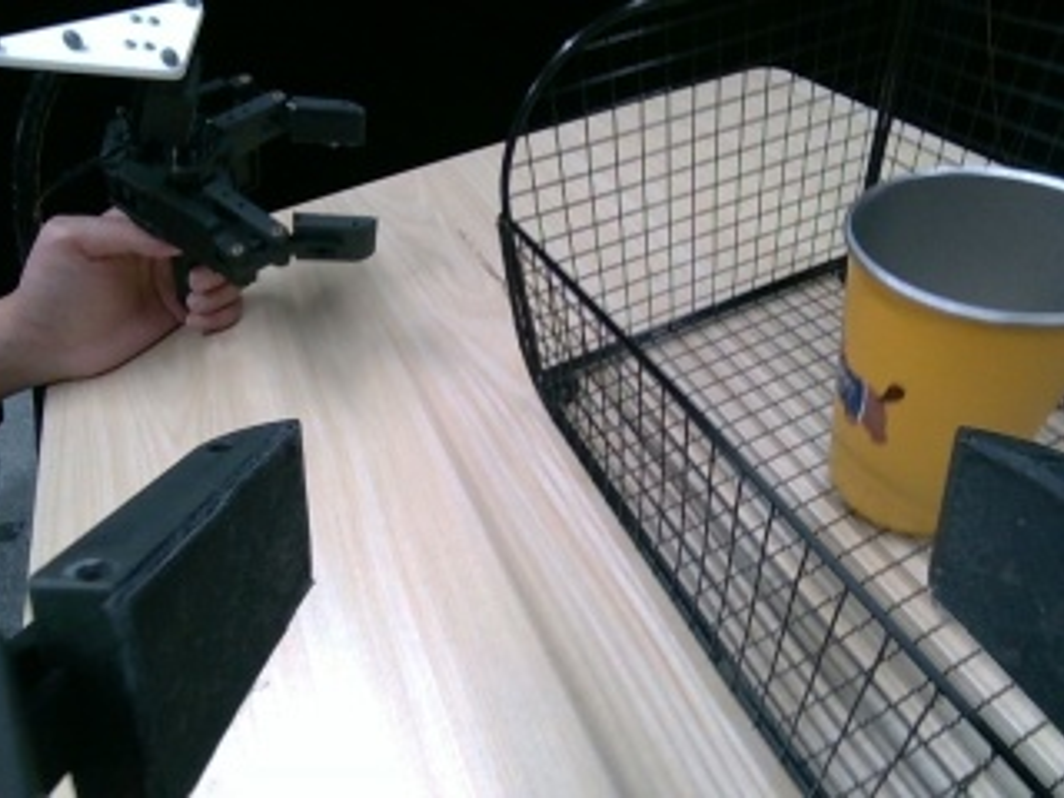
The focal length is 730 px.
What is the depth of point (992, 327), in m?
0.191
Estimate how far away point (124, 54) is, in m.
0.302
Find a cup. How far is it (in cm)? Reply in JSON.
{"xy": [982, 340], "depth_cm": 19.7}
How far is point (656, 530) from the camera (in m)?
0.294
